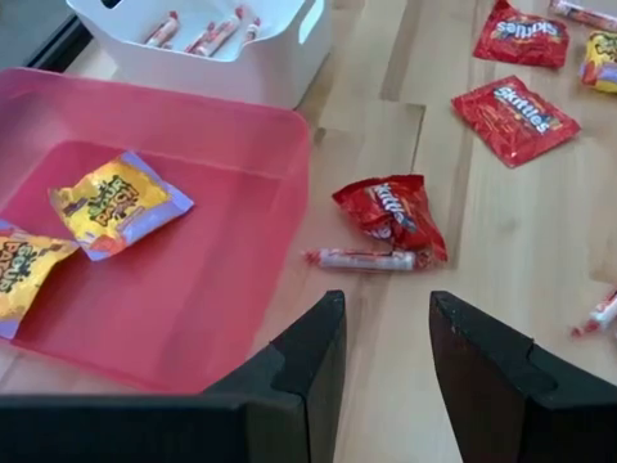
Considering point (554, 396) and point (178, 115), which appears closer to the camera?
point (554, 396)

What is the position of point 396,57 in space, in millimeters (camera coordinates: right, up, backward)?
(86, 169, -397)

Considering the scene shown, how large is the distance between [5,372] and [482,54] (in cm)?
45.4

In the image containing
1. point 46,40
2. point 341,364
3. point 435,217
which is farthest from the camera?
point 46,40

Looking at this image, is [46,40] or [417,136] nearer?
[417,136]

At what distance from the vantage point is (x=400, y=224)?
0.276 m

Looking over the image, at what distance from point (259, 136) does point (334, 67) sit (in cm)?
14.1

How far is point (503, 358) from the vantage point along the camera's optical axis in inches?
2.59

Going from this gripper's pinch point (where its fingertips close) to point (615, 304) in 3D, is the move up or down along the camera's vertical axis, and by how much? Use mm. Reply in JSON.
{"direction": "down", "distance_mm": 25}

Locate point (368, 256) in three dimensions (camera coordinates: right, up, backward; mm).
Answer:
(41, -17, -281)

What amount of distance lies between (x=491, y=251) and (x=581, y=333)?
75 millimetres

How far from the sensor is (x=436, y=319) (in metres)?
0.095

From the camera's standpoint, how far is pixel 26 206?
1.160ft

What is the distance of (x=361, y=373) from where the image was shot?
0.822 feet

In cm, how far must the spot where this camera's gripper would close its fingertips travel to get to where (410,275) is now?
17.9

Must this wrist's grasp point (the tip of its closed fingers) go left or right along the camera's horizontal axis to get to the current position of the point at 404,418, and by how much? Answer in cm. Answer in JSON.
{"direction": "right", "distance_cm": 3.4}

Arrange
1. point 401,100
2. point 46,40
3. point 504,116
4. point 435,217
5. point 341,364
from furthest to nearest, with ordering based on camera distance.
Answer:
point 46,40 > point 401,100 > point 504,116 > point 435,217 > point 341,364

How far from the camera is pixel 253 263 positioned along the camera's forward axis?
30.0 cm

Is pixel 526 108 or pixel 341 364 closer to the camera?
pixel 341 364

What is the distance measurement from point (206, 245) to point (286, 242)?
6.2 cm

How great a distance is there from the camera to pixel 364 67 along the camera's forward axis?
1.294ft

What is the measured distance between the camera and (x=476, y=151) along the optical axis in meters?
0.326

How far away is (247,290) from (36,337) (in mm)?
142

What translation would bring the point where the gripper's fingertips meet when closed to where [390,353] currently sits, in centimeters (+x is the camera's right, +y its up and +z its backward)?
(3.0, -5.5, -14.7)

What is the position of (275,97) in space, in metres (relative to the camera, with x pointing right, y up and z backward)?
(-0.026, 0.112, -0.353)

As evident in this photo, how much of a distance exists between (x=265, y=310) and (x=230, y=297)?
27 mm

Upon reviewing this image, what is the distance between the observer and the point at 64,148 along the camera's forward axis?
382 mm
